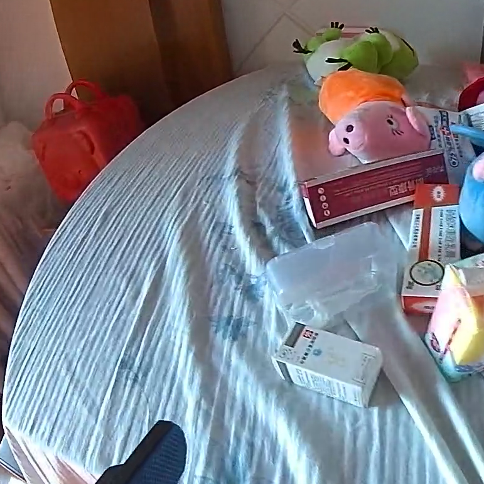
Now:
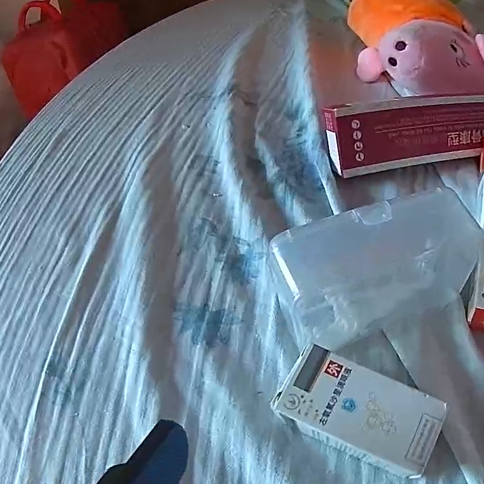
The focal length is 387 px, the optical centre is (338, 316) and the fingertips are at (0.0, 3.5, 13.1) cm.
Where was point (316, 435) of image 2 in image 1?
[300, 376]
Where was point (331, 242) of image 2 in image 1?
[304, 263]
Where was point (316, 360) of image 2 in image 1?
[297, 330]
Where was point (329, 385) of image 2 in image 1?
[306, 343]
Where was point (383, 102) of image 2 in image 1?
[339, 172]
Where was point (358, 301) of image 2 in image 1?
[328, 302]
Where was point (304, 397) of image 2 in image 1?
[290, 350]
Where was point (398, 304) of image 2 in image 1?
[355, 303]
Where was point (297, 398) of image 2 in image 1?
[287, 351]
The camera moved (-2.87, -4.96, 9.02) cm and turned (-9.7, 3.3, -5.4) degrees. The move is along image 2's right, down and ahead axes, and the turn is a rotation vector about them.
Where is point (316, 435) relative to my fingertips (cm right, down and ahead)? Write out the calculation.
Match in image 1: (300, 376)
Lens distortion: small
Without the rotation = (300, 376) rotated by (9.7, -3.3, 5.4) degrees = (275, 305)
Disparity in y = 305 - 435 = -130 px
Pixels from centre = 305 - 316 = -11 px
Depth = (focal length * move down - pixels from centre * move ahead) / disparity = (387 * (-4.96) - (-11) * 9.02) / (-130) = (-1919.52 - (-99.22)) / (-130) = -1820.3 / (-130) = 14.0 cm
Right of the camera ~ -0.8 cm
Down from the camera ~ 4.5 cm
From the fingertips = (right, down, depth) - fingertips = (-0.8, 4.5, 14.0) - (0.0, 3.5, 13.1) = (-0.8, 1.0, 0.9) cm
Is that point where the fingertips would close? maybe
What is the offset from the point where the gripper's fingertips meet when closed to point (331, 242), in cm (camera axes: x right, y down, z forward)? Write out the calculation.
Match in image 1: (304, 263)
Lens distortion: small
Without the rotation = (304, 263) rotated by (9.7, -3.3, 5.4) degrees = (288, 189)
Disparity in y = 189 - 242 = -53 px
Pixels from centre = 189 - 316 = -127 px
Depth = (focal length * move down - pixels from centre * move ahead) / disparity = (387 * (-4.96) - (-127) * 9.02) / (-53) = (-1919.52 - (-1145.54)) / (-53) = -773.98 / (-53) = 14.6 cm
Right of the camera = (x - centre x) * depth / focal length = (331 - 338) * 14.6 / 387 = -0.3 cm
Down from the camera = (y - centre y) * depth / focal length = (242 - 316) * 14.6 / 387 = -2.8 cm
From the fingertips = (right, down, depth) - fingertips = (-0.3, -2.8, 14.6) - (0.0, 3.5, 13.1) = (-0.3, -6.3, 1.5) cm
Is that point where the fingertips would close? no
